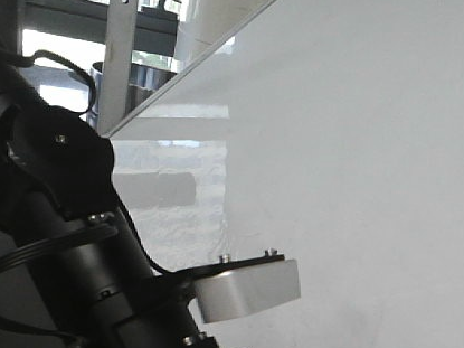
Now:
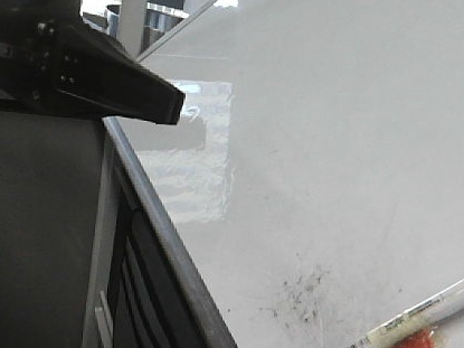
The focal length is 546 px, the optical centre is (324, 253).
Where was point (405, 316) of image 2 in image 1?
out of view
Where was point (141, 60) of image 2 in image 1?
[123, 125]
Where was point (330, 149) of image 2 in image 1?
[314, 234]
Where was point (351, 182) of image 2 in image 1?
[337, 275]
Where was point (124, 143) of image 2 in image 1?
hidden
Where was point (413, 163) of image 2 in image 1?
[402, 257]
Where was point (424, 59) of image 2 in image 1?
[411, 137]
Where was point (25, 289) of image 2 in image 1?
out of view
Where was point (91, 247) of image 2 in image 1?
hidden
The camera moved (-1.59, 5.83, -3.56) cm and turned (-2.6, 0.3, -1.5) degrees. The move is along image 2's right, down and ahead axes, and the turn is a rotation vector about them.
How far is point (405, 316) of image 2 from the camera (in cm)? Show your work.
Same point in image 1: out of view, so can't triangulate
Depth ~ 33.9 cm
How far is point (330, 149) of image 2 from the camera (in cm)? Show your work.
Same point in image 1: (314, 234)
Lens distortion: small
Without the rotation = (314, 234) rotated by (2.6, -0.3, 1.5) degrees = (312, 209)
Disparity in y = 209 - 149 = 60 px
Pixels from centre = 209 - 253 = -44 px
Depth = (focal length * move down - pixels from centre * move ahead) / disparity = (546 * 5.83 - (-44) * (-3.56)) / 60 = (3183.18 - 156.64) / 60 = 3026.54 / 60 = 50.4 cm
